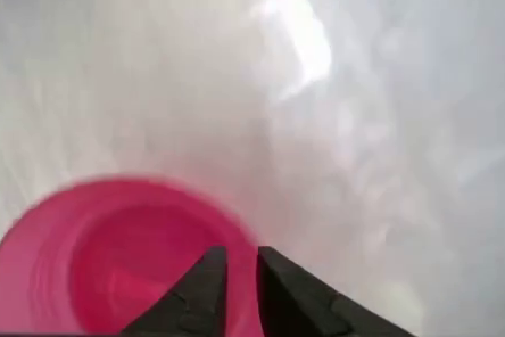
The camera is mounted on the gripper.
the pink bowl at pixel (113, 270) lateral position vs fingertips (cm; count right as positive)	-5.5
the pink bowl at pixel (113, 270) vertical displacement from end effector boresight, wrist camera (cm; count up as positive)	-3.9
